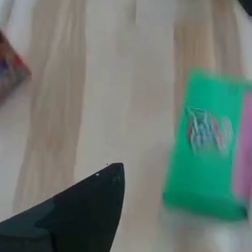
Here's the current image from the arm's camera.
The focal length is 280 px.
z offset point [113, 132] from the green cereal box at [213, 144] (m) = 0.140
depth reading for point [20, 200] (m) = 0.264
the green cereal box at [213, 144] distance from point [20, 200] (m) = 0.192
